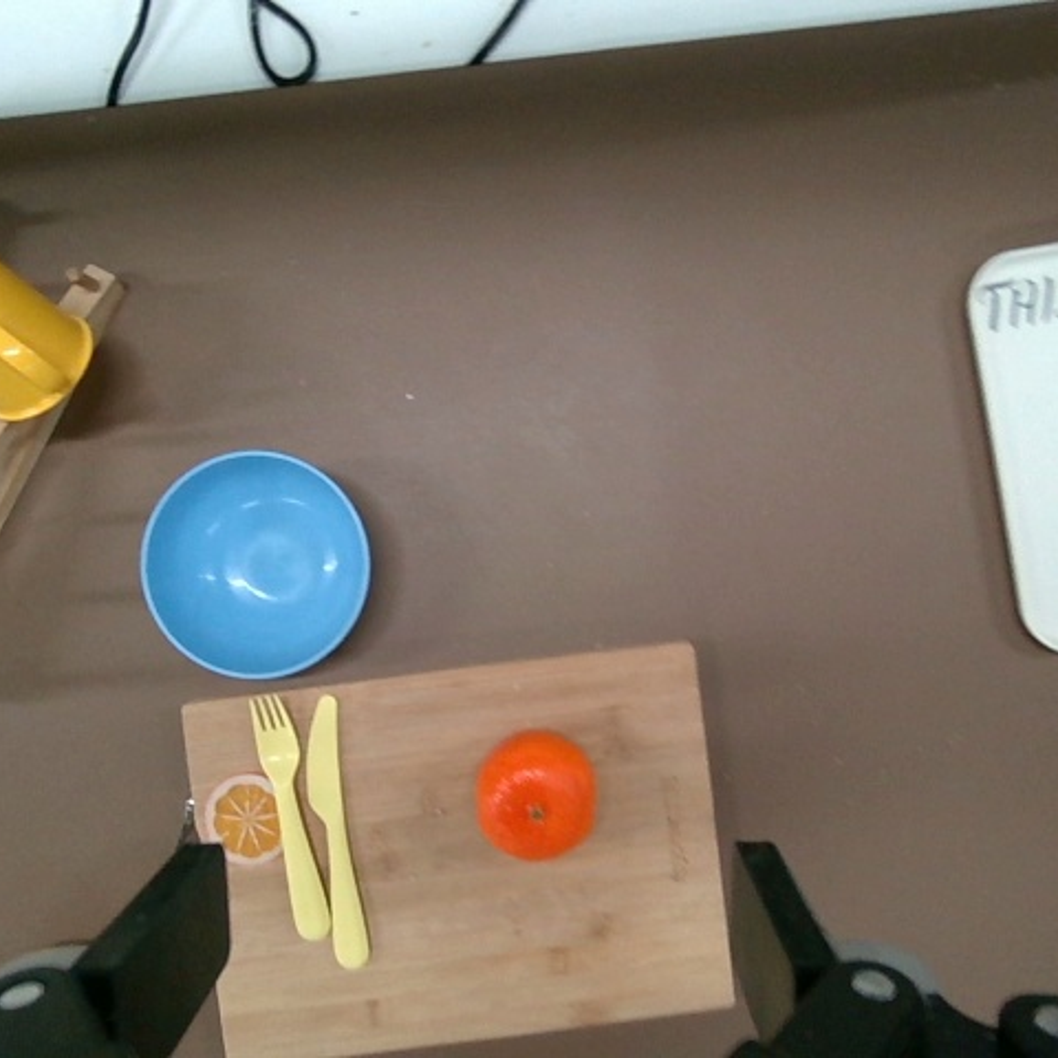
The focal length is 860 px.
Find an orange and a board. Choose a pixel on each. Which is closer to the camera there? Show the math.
Orange: at (538, 794), depth: about 48.6 cm
Board: at (574, 926), depth: about 54.5 cm
Compare the depths: 48.6 < 54.5
Closer to the camera: orange
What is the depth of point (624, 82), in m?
0.561
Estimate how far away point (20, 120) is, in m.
0.555
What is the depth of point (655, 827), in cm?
54.5
